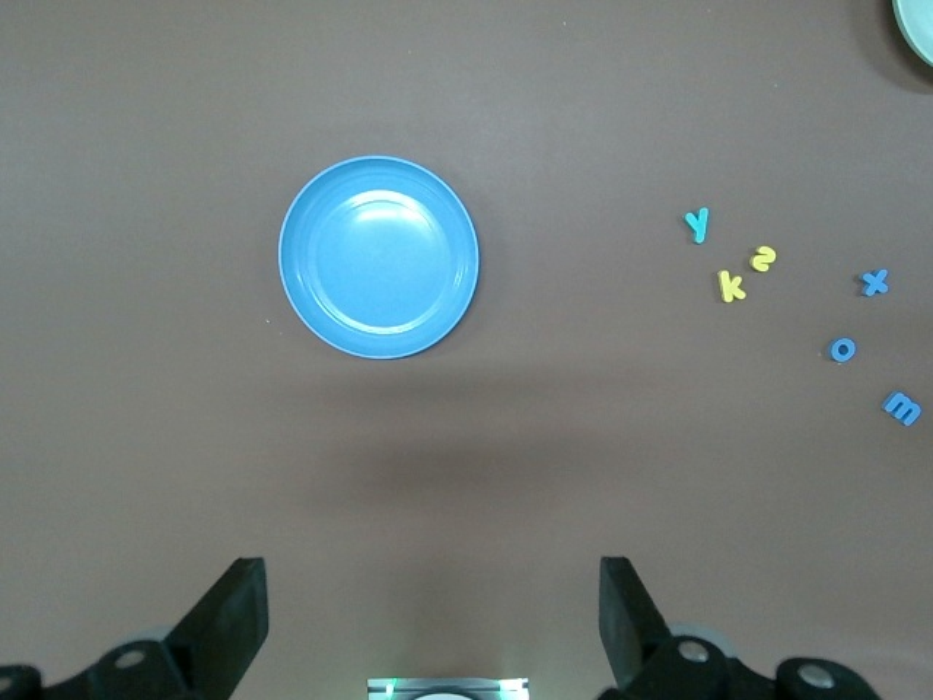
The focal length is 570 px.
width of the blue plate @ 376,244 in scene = 19.6 cm
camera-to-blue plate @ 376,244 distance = 56.9 cm
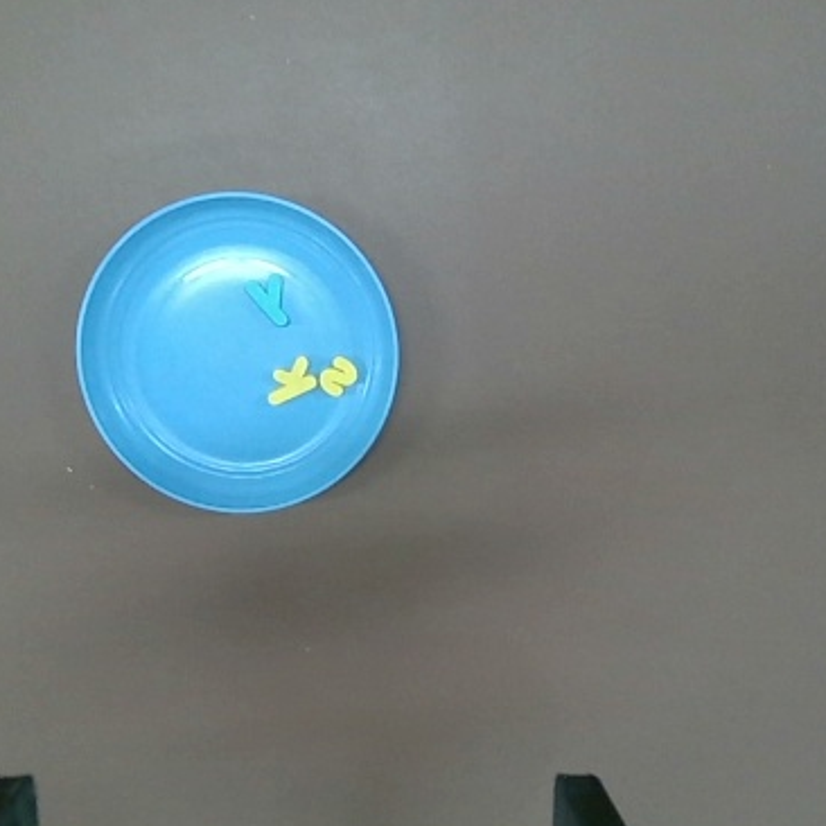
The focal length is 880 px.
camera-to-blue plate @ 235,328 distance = 55.1 cm
